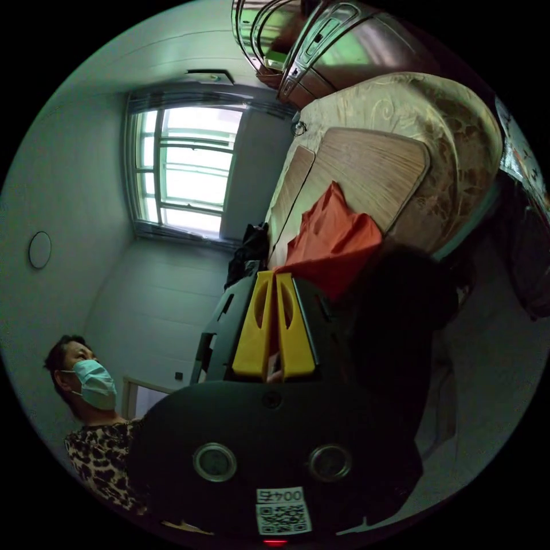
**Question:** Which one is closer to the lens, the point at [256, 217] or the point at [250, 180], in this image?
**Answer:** The point at [250, 180].

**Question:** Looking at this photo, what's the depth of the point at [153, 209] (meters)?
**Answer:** Roughly 3.14 m.

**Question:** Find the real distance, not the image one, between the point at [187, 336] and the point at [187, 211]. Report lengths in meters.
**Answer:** Roughly 2.81 m.

